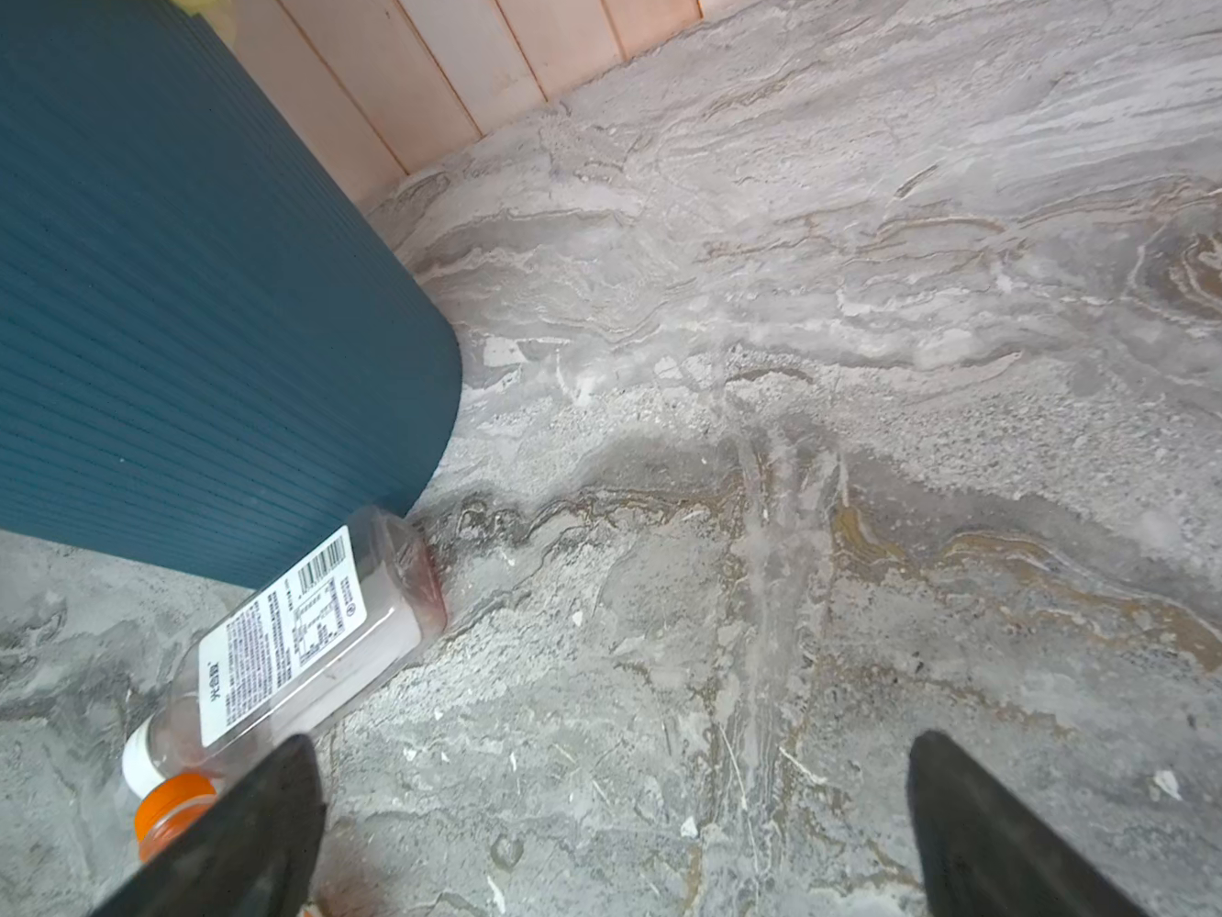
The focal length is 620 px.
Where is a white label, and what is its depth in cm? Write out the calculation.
Location: (253, 654)
Edge pixels: (198, 698), (356, 573)
Size in the image = √((356 - 198)² + (698 - 573)²) = 201 px
True size ≈ 9.3 cm
Depth = focal length · true size / size in the image = 620 · 9.3 / 201 = 28.7 cm
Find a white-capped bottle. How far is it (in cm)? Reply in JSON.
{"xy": [345, 620], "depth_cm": 26.8}
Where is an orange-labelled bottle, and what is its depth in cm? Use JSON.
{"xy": [180, 799], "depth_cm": 26.8}
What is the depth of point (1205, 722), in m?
0.176
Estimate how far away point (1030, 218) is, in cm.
26.9
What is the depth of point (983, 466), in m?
0.231
